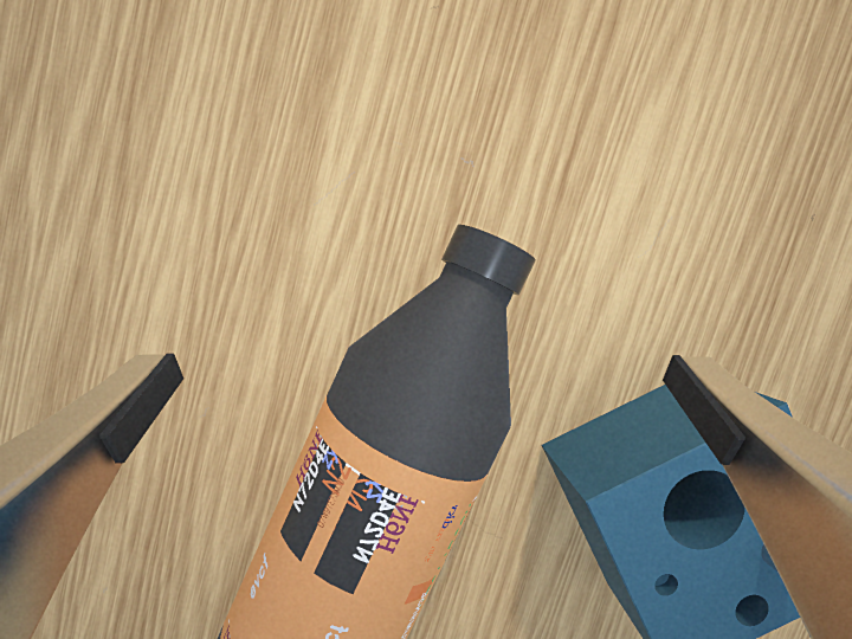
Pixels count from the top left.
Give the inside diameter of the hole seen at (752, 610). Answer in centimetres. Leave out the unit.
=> 1.2
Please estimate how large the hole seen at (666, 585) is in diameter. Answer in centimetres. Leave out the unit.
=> 0.8
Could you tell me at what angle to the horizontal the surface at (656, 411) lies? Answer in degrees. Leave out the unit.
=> 90
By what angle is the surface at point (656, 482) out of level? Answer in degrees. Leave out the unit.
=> 0
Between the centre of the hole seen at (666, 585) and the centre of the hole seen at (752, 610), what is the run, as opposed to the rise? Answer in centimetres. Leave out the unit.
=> 3.4
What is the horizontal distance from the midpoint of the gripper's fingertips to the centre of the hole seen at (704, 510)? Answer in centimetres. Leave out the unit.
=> 11.5
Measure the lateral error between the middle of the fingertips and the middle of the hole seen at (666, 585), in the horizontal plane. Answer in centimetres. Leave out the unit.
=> 12.3
